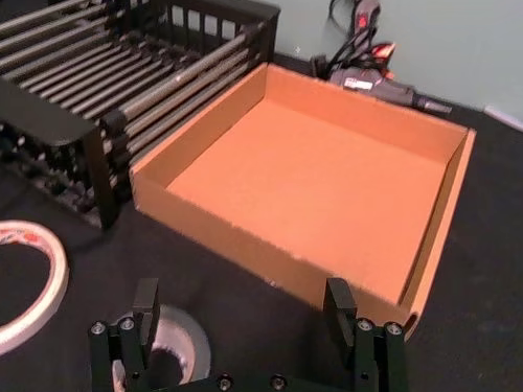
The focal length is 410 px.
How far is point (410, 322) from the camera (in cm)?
21.8
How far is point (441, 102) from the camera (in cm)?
45.1
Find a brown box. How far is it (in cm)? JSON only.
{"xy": [308, 181], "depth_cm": 34.5}
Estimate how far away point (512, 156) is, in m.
0.38
